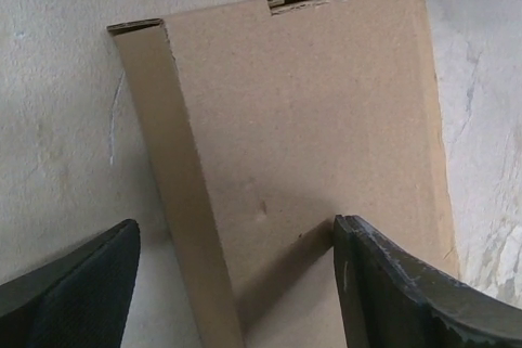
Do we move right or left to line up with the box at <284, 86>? right
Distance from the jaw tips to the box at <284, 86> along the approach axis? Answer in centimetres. 2.0 centimetres
